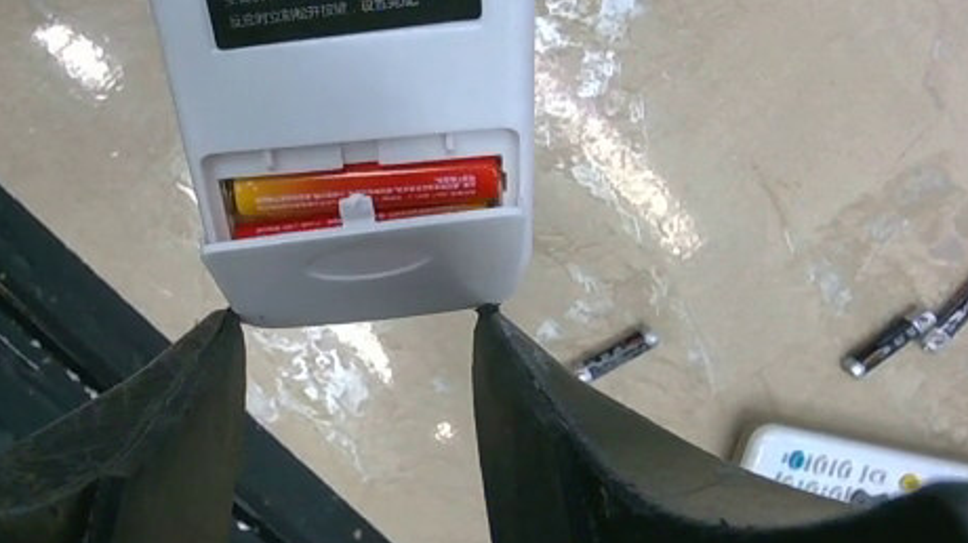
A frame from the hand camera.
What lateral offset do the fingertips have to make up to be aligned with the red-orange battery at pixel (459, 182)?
0.015 m to the right
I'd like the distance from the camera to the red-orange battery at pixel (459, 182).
0.125 m
